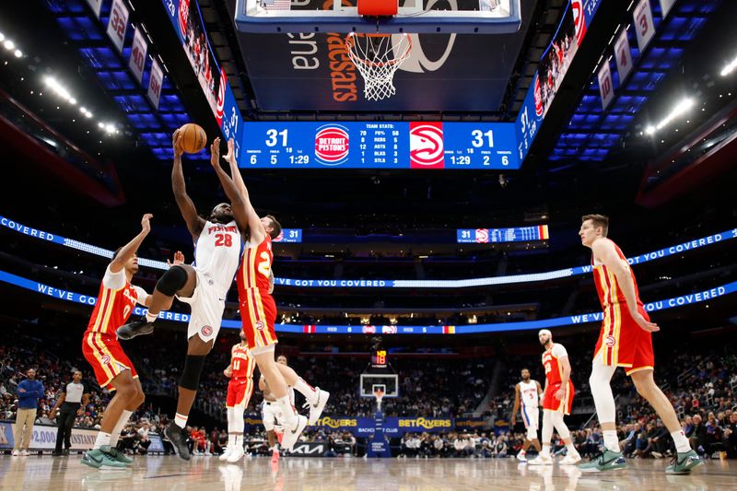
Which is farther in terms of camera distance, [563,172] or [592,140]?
[563,172]

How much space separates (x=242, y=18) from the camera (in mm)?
6875

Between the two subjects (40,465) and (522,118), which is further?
(522,118)

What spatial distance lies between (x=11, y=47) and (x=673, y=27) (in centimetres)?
1721

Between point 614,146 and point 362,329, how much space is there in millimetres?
15481

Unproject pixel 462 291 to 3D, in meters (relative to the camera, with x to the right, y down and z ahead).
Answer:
(5.40, 2.64, 31.73)

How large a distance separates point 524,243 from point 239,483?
92.4 ft

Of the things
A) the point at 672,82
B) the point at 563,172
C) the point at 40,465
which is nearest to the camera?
the point at 40,465

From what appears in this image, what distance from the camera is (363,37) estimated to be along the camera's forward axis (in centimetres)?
1270

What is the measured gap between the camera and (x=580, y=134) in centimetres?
1795

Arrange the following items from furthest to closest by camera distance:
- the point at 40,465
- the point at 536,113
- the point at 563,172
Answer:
the point at 563,172 → the point at 536,113 → the point at 40,465

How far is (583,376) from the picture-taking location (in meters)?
27.0

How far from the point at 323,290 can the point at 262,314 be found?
27.7m

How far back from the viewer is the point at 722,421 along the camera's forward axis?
44.9 feet

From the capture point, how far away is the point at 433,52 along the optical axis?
14.2 metres

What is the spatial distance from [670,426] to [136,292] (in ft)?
16.2

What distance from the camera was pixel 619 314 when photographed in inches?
186

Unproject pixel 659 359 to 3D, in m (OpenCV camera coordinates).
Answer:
(13.43, 5.28, 25.62)

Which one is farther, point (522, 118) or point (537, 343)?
point (537, 343)

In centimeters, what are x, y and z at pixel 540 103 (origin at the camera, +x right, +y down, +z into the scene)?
(426, -352, 1377)

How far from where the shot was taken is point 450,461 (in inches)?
402

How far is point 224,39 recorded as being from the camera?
15.2m

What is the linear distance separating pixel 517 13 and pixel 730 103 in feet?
51.4
